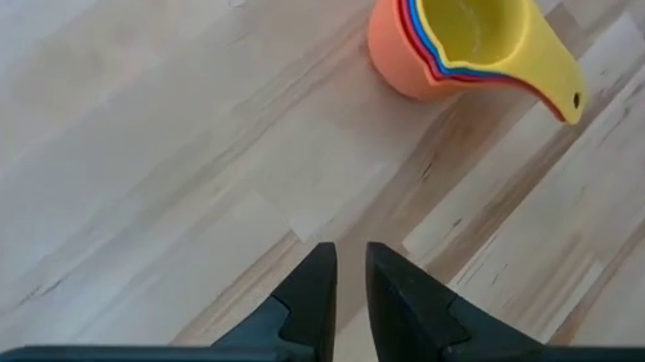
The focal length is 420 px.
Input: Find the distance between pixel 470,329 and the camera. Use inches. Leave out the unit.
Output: 2.5
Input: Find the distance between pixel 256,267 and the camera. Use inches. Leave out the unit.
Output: 9.7
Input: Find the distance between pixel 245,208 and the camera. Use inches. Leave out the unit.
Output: 9.7
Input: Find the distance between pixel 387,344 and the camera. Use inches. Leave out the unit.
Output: 3.3
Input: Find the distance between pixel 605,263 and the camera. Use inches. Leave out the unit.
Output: 12.7
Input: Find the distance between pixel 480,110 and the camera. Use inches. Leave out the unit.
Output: 11.8
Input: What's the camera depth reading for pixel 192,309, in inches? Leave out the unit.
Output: 9.2
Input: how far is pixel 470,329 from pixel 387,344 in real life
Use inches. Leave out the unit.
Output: 1.0
